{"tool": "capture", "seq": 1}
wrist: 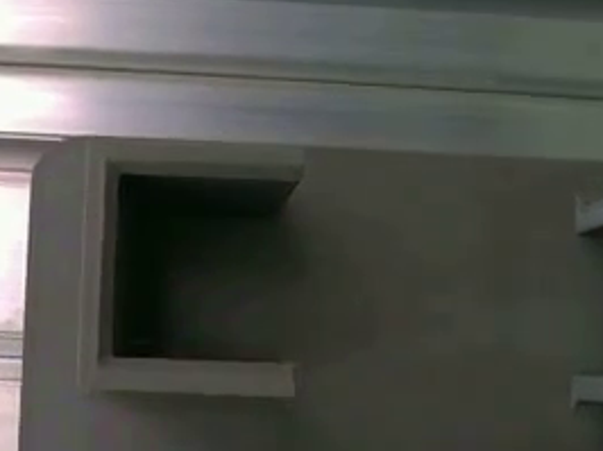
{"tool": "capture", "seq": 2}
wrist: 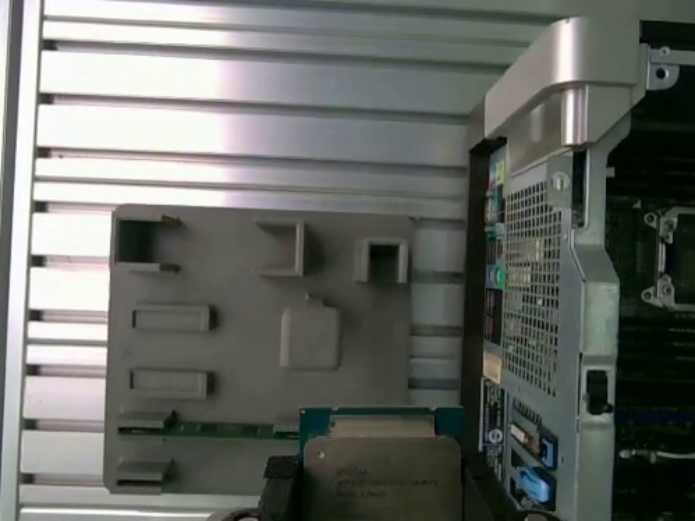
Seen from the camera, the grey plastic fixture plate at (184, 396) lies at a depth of 39 centimetres.
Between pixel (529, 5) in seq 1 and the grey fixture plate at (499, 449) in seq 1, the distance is 9 centimetres.
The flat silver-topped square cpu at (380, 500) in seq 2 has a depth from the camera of 15 centimetres.
